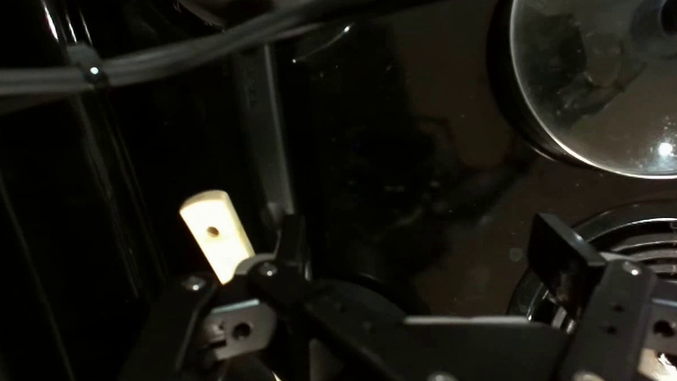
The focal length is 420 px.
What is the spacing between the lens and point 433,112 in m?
0.330

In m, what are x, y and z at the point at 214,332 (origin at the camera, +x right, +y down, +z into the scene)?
(-0.032, 0.037, 0.108)

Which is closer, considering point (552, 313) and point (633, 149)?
point (633, 149)

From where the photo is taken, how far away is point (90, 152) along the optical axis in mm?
330

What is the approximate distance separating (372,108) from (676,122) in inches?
8.51

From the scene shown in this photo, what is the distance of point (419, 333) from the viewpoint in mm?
94

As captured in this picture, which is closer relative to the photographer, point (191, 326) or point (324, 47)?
point (191, 326)

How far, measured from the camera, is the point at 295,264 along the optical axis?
0.411ft

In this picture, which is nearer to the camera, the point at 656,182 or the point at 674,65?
the point at 674,65

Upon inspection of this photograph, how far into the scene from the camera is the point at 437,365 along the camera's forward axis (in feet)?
0.238

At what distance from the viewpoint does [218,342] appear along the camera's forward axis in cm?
11.2

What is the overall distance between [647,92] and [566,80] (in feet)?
0.187

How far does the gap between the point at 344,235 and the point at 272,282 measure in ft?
0.783

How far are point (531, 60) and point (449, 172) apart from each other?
99 mm

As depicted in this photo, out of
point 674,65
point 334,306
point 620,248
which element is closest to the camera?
point 334,306

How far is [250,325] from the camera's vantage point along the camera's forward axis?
0.373 feet

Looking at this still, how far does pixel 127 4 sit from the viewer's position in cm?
34.0

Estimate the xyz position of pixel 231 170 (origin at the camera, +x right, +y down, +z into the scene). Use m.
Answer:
(-0.090, -0.017, 0.349)

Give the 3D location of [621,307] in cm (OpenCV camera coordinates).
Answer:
(6.3, 2.6, 9.2)

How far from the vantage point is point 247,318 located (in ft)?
0.369

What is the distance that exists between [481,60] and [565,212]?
137mm

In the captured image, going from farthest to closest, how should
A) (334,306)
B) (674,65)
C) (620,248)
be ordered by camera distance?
(620,248), (674,65), (334,306)

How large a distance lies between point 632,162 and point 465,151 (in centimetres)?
11.3
